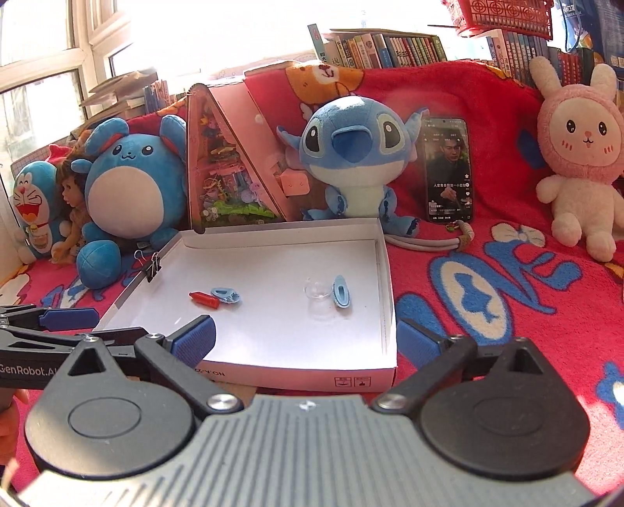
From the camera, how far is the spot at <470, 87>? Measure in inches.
13.4 in
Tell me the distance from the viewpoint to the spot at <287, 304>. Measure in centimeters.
30.2 cm
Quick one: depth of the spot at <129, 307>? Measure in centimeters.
30.2 cm
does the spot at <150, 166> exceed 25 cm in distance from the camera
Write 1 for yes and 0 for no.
1
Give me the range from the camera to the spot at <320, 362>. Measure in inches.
9.2 in
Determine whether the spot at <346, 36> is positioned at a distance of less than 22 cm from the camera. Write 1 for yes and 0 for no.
0
